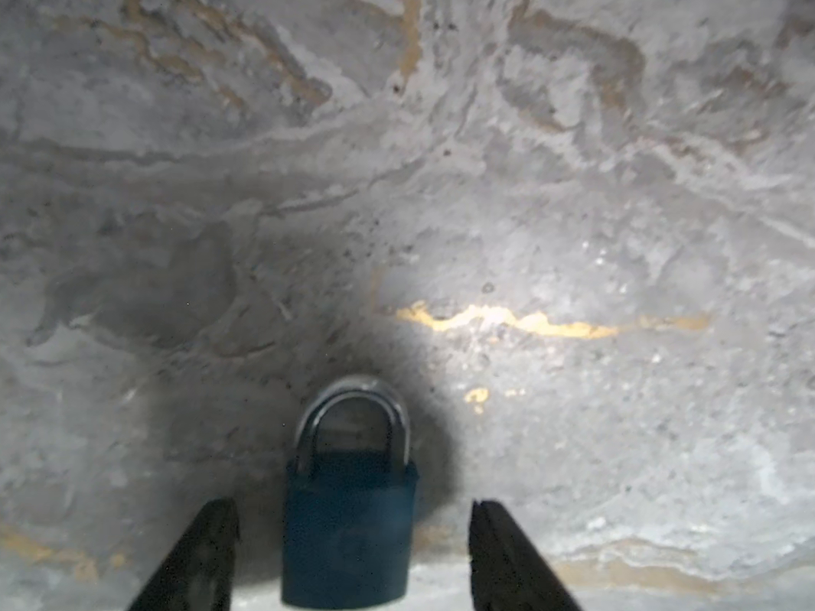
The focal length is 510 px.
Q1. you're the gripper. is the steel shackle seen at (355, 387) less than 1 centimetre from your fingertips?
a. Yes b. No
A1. b.

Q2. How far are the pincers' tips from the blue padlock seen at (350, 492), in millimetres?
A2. 9 millimetres

